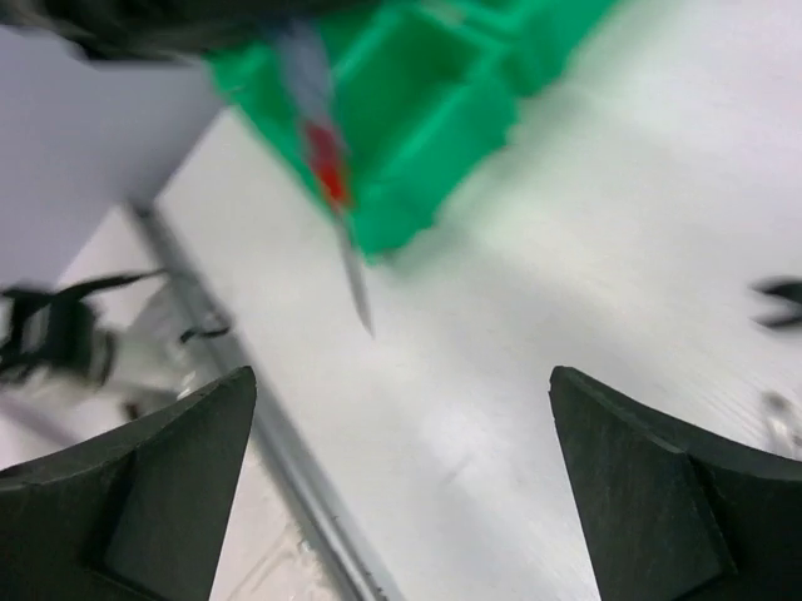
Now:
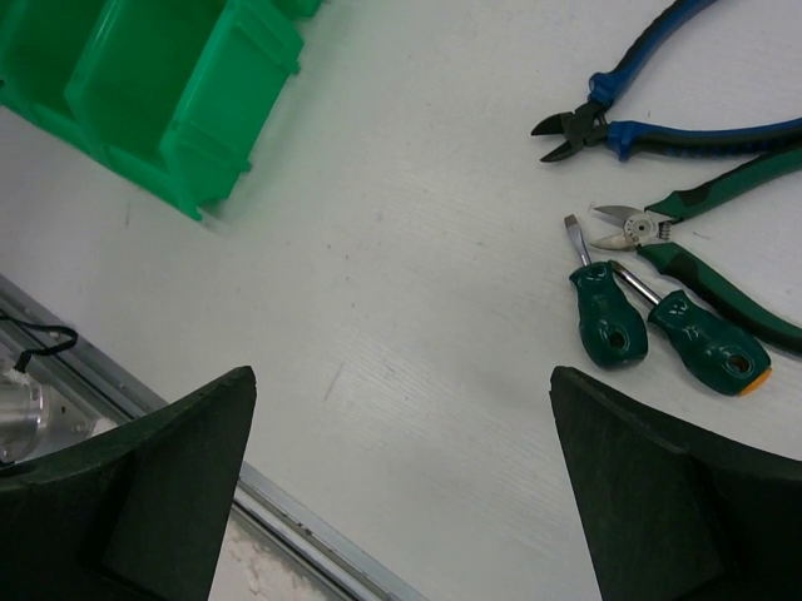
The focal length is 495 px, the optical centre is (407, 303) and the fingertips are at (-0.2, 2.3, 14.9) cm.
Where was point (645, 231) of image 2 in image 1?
out of view
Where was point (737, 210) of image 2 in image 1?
out of view
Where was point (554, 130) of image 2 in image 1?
[784, 294]
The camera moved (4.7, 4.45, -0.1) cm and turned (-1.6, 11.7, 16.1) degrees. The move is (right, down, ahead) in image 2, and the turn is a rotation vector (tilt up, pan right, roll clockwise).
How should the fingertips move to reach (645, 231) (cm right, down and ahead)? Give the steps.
Same point in image 1: out of view, so can't triangulate
Estimated depth ≈ 27.5 cm
Right of the camera ≈ 13.4 cm
Down from the camera ≈ -4.1 cm
Offset = (right, down, depth) - fingertips = (13.4, -4.1, 27.5) - (-0.2, 2.3, 14.9) = (13.6, -6.4, 12.6) cm
Between the fingers? no
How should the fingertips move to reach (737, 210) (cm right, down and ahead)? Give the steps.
Same point in image 1: out of view, so can't triangulate
Estimated depth ≈ 27.1 cm
Right of the camera ≈ 18.4 cm
Down from the camera ≈ -5.2 cm
Offset = (right, down, depth) - fingertips = (18.4, -5.2, 27.1) - (-0.2, 2.3, 14.9) = (18.6, -7.5, 12.2) cm
Between the fingers? no
